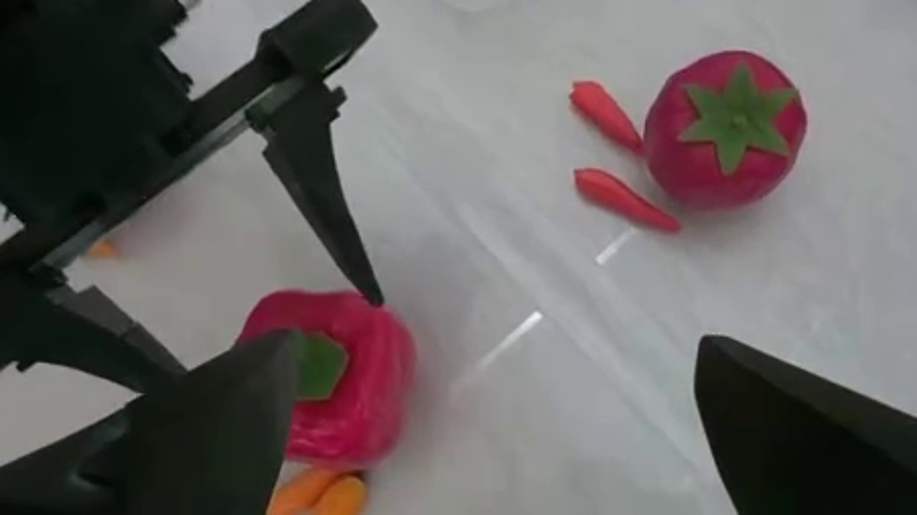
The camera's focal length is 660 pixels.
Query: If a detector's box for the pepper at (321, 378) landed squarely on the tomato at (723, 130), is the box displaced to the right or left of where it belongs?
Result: Right.
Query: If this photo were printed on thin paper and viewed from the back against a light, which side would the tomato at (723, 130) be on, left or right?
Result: Left.
